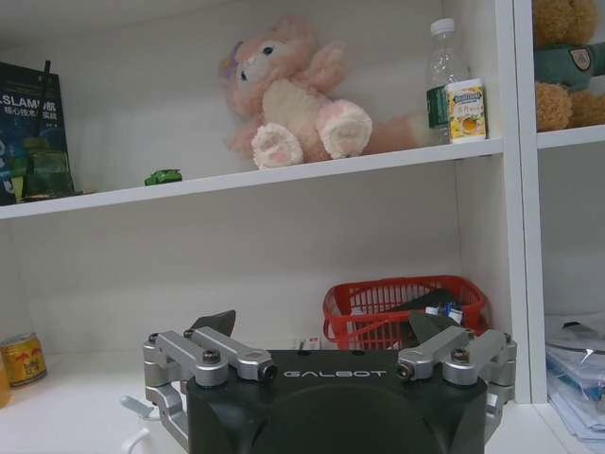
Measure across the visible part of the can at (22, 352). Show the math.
Actual span ≈ 9.4 cm
Endpoints: (17, 335), (30, 381)
Apparent span = √((30 − 17)² + (381 − 335)²) = 48 px
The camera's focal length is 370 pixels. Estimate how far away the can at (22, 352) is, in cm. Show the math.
Depth = focal length × actual span / apparent span = 370 × 9.4 / 48 = 72.5 cm
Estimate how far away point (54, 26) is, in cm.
69.3
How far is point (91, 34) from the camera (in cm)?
73.3
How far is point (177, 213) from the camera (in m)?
0.767
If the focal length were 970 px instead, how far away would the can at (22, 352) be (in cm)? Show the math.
Depth = focal length × actual span / apparent span = 970 × 9.4 / 48 = 190.0 cm
